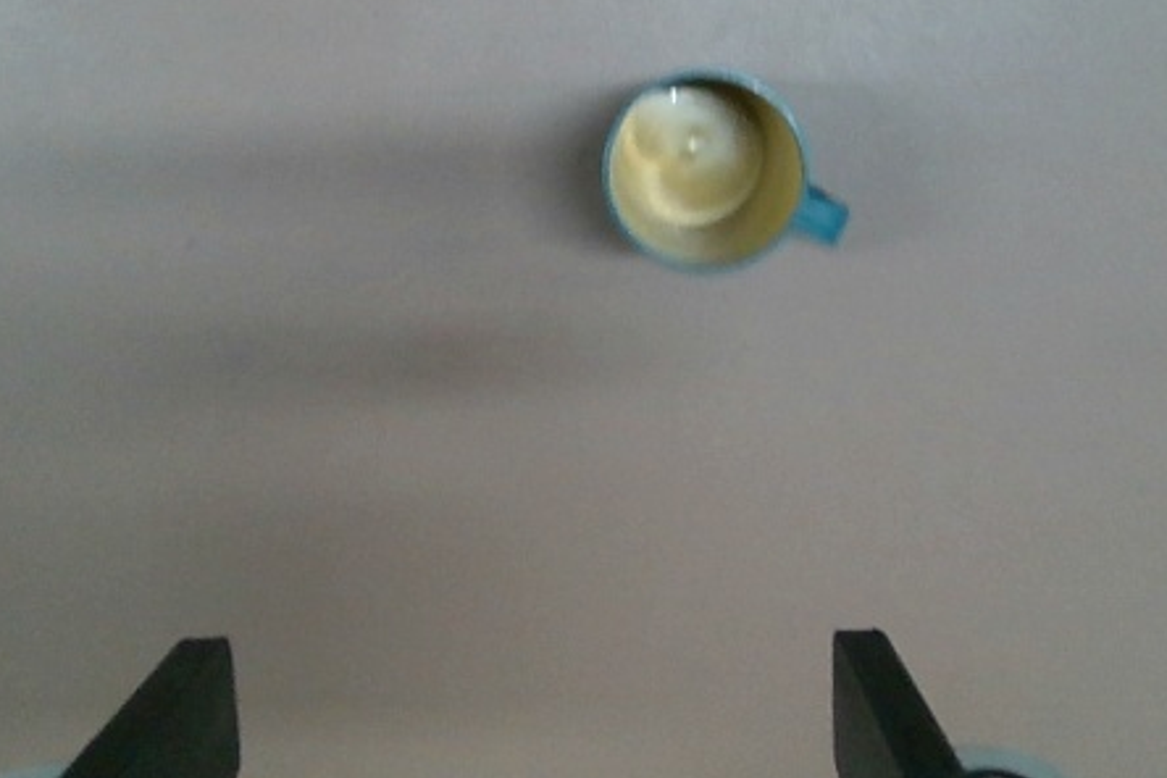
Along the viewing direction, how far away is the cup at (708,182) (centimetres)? 49.2 centimeters
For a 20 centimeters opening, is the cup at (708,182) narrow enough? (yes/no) yes
